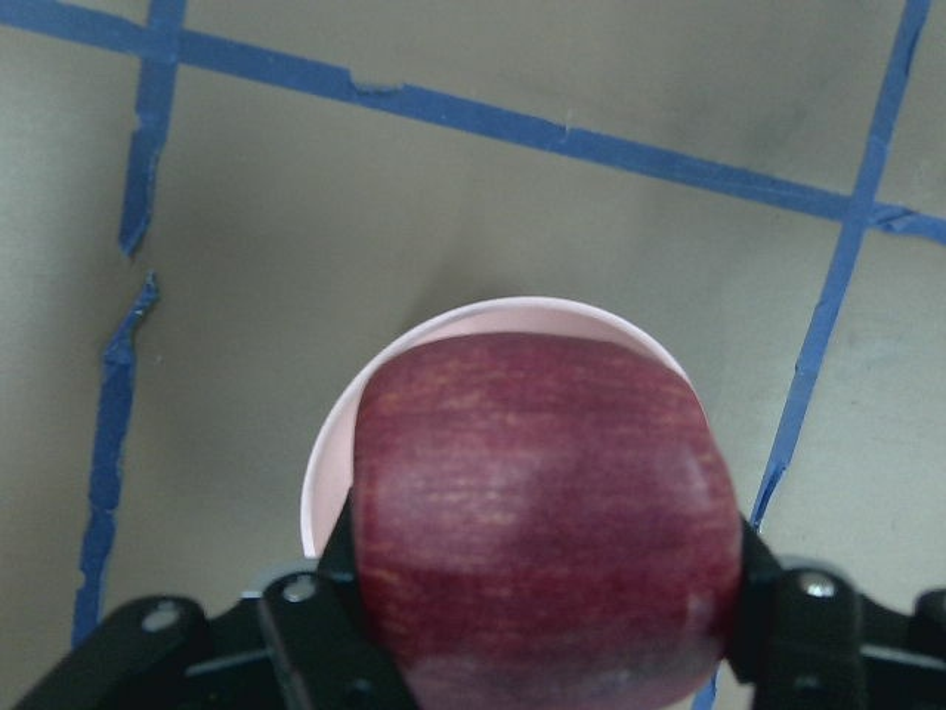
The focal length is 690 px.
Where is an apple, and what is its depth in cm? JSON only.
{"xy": [547, 531], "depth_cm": 10.5}
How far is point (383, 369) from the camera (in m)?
0.130
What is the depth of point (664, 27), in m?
0.229
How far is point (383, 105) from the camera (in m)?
0.218
